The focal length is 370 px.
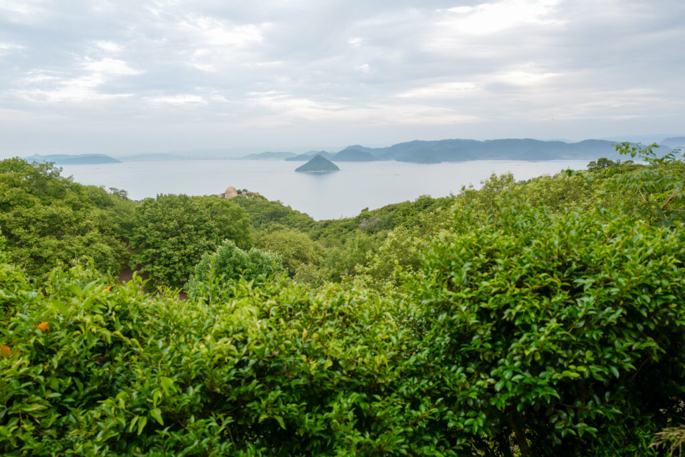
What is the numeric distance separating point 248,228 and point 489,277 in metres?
30.7

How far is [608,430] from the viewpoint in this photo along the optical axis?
2633mm

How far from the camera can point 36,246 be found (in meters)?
20.6

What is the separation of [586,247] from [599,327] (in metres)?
0.57

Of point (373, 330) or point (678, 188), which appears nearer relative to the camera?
point (373, 330)

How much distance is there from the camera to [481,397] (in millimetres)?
2496

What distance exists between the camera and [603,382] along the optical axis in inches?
97.7

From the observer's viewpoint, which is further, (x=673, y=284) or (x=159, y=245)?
(x=159, y=245)

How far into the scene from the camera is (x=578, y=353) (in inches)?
88.4

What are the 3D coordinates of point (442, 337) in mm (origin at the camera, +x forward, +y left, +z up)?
(2742, -742, -809)

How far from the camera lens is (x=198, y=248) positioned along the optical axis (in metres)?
24.7

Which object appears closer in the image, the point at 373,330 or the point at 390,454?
the point at 390,454

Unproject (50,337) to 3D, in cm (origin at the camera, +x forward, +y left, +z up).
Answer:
(221, 175, -65)

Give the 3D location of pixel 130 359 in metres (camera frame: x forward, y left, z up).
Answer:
(2.42, 1.39, -0.86)

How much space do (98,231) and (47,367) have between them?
26.2 m

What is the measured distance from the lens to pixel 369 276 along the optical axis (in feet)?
47.0

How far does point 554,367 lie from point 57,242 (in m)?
25.9

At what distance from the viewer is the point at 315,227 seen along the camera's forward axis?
5678 cm

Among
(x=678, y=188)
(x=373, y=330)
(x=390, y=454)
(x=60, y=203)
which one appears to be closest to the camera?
(x=390, y=454)

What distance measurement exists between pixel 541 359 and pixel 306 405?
1591 millimetres

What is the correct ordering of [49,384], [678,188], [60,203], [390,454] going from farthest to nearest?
[60,203]
[678,188]
[390,454]
[49,384]

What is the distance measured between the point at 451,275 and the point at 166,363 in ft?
6.62

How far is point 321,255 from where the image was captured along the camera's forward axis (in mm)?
34594
